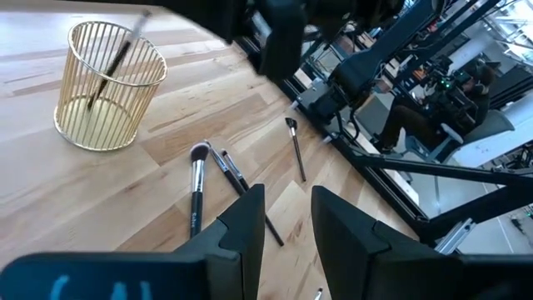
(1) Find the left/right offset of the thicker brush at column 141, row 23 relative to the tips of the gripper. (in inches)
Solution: left by 8.4 in
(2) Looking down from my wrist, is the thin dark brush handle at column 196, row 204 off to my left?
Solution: yes
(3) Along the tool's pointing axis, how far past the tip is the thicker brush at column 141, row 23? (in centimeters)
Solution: about 37.2 cm
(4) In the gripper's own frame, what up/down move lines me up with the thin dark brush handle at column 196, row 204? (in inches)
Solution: down by 4.1 in
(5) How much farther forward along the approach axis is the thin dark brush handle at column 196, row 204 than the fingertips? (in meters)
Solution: about 0.169 m
